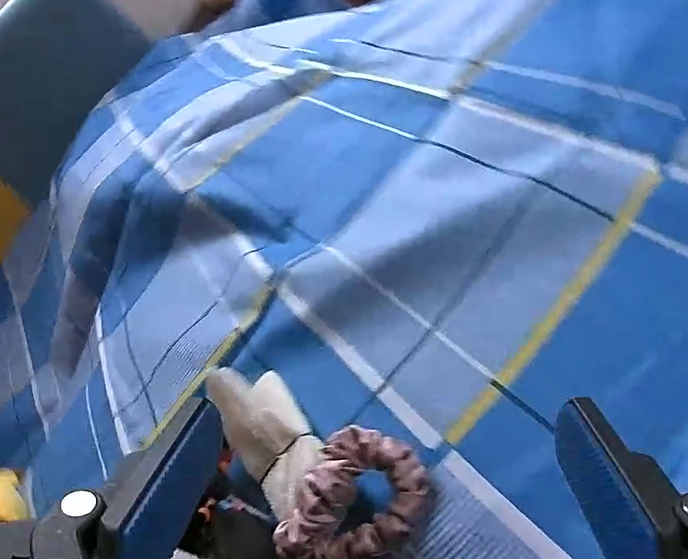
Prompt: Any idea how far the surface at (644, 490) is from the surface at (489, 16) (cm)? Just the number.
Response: 37.6

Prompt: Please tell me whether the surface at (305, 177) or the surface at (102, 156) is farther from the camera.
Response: surface at (102, 156)

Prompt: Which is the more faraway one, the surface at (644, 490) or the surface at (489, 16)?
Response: surface at (489, 16)

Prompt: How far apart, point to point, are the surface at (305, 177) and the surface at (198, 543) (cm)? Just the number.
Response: 25.9

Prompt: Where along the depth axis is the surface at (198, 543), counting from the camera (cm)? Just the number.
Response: 20.4

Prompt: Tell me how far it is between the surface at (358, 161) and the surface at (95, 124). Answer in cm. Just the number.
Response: 54.9

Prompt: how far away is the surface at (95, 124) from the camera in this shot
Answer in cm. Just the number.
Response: 68.0

